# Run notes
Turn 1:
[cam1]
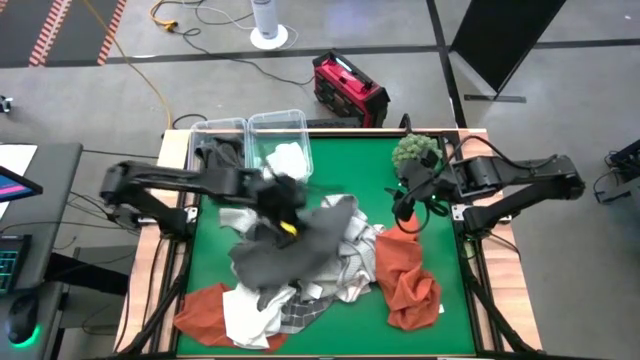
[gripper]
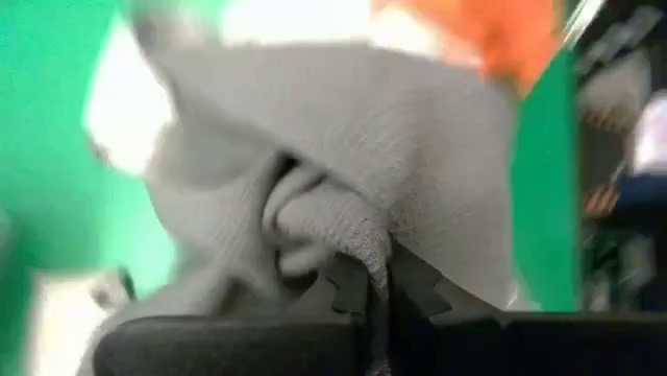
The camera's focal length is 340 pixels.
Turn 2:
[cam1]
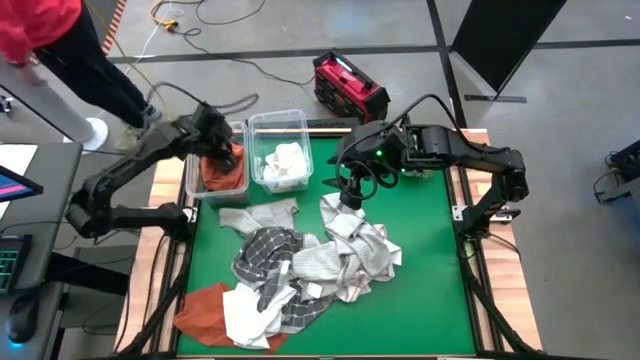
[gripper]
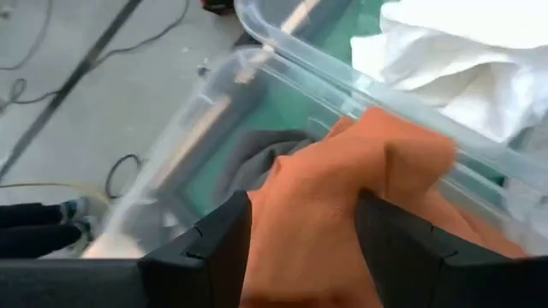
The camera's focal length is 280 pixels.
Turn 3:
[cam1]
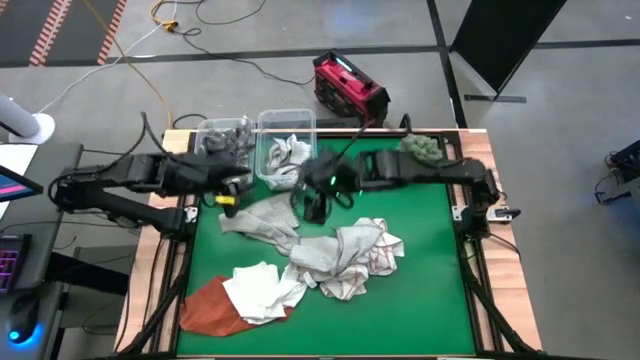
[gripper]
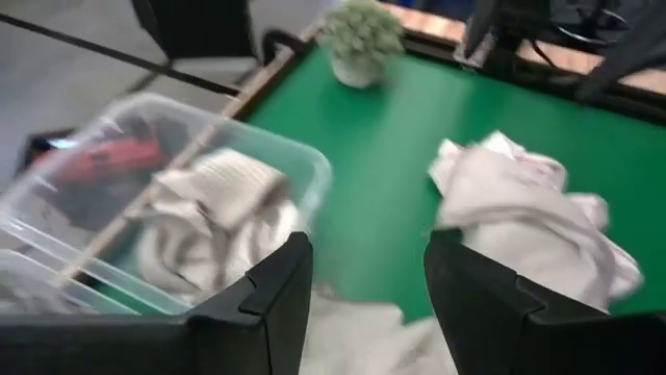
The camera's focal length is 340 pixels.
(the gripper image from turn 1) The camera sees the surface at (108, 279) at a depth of 239 millimetres.
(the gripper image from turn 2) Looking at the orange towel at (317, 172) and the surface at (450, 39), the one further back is the surface at (450, 39).
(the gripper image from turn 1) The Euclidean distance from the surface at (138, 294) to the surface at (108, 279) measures 23 millimetres.
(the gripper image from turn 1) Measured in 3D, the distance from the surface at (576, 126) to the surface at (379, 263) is 473 millimetres.
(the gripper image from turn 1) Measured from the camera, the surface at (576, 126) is 433 millimetres away.
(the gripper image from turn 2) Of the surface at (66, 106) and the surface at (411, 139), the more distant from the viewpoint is the surface at (66, 106).
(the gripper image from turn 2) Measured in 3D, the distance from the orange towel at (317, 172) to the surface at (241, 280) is 47 millimetres.
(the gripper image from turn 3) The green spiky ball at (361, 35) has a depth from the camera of 543 millimetres.
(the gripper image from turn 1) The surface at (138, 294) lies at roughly 246 millimetres from the camera.
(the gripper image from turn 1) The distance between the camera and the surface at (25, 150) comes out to 247 millimetres.
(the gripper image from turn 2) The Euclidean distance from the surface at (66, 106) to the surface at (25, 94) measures 318 millimetres.
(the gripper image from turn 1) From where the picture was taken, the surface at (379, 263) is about 82 millimetres away.
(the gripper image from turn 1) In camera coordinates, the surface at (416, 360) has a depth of 62 millimetres.
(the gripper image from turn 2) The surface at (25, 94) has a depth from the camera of 1581 millimetres.
